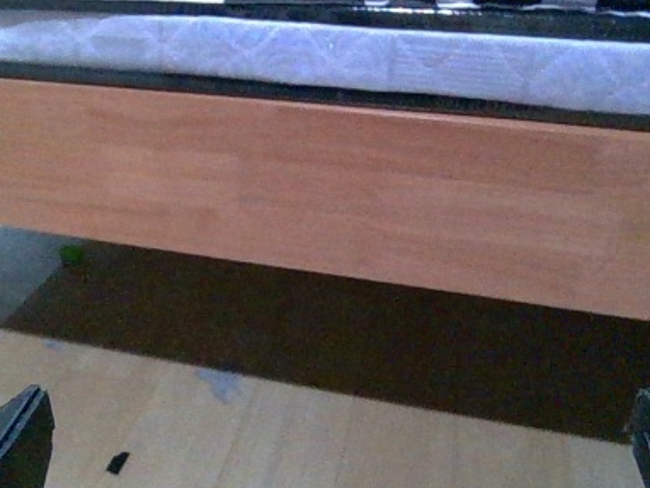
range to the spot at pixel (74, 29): 61.8 centimetres
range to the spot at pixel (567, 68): 54.3 centimetres
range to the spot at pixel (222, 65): 60.1 centimetres
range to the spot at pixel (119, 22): 60.7 centimetres
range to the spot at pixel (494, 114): 57.2 centimetres
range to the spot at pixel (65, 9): 61.5 centimetres
